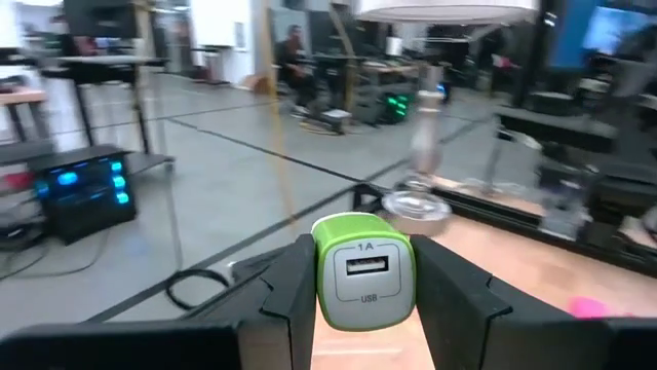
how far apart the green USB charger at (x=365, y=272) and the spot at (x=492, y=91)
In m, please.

6.77

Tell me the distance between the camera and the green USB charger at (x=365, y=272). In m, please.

0.09

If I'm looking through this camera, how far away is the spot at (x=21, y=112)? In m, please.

1.93

